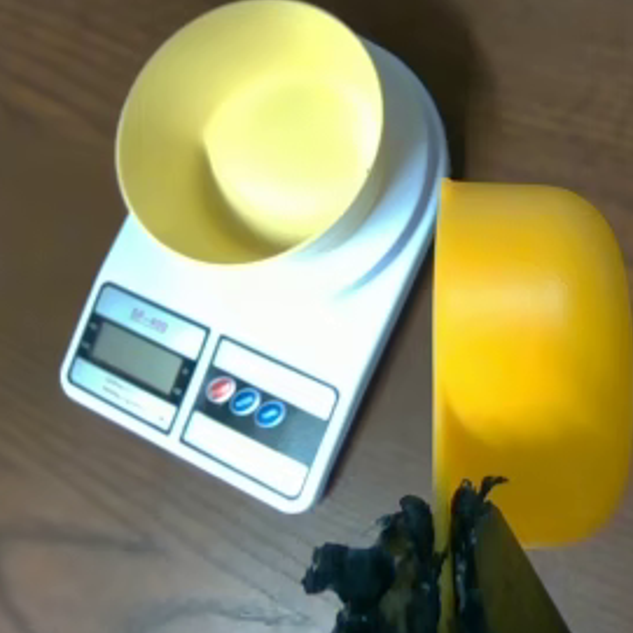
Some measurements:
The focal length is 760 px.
Prompt: If something struck the display on its right as seen in the photo, would the display move toward the edge or the middle of the frame?
Response: The edge.

Prompt: From which side should air be blown at the display to move it toward the photo's middle, left or right?
Response: Left.

